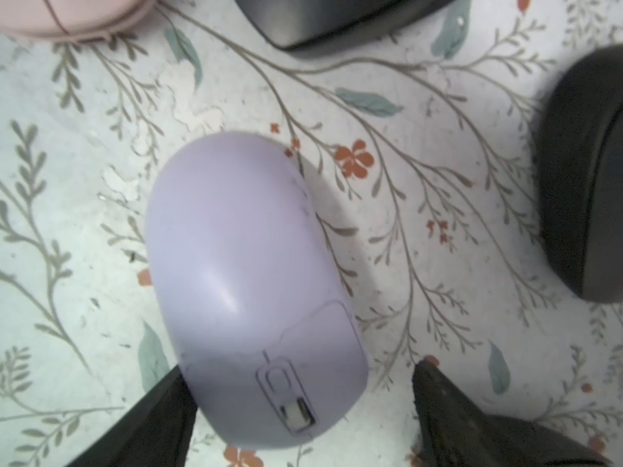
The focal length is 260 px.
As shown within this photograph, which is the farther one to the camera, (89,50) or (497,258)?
(497,258)

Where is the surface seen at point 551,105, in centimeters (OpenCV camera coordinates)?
(9.8, -4.9, 10.8)

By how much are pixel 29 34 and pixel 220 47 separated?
54mm

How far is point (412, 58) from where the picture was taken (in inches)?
4.24

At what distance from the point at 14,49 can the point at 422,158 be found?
0.155 metres

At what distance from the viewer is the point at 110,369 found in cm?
10.4

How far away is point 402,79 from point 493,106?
0.043 metres

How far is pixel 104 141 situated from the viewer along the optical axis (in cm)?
9.4

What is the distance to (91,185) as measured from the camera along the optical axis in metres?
0.095

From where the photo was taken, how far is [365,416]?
125 mm

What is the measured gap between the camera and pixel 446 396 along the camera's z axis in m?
0.077

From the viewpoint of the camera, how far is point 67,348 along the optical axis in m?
0.101

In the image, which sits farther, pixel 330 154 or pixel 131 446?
pixel 330 154

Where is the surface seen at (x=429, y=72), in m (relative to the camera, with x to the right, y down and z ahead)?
(0.049, -0.063, 0.109)

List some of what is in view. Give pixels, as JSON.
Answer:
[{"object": "lavender mouse", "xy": [251, 283]}]

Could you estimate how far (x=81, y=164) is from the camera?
3.70 inches

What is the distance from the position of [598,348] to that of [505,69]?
139 mm

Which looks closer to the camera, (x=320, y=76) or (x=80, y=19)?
(x=80, y=19)
